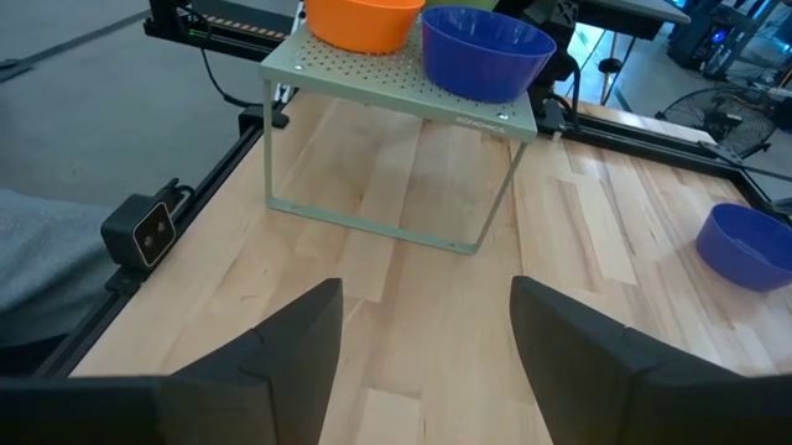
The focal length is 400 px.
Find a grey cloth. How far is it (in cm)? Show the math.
Position in the image: (56, 263)
Endpoints: (58, 202), (58, 334)
Size in the image = 334 - 202 = 132 px
Actual size ≈ 19.6 cm
Distance = focal length × actual size / size in the image = 400 × 19.6 / 132 = 59.4 cm
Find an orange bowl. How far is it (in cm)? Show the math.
Position in the image: (361, 25)
Endpoints: (308, 27), (410, 27)
Size in the image = 410 - 308 = 102 px
Actual size ≈ 9.4 cm
Distance = focal length × actual size / size in the image = 400 × 9.4 / 102 = 36.9 cm
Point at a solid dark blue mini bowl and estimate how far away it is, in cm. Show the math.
Position in the image: (488, 53)
Endpoints: (423, 41), (539, 70)
Size in the image = √((539 - 423)² + (70 - 41)²) = 120 px
Actual size ≈ 9.9 cm
Distance = focal length × actual size / size in the image = 400 × 9.9 / 120 = 33.0 cm
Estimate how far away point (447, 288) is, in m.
0.392
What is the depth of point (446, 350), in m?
0.343
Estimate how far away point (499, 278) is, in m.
0.414
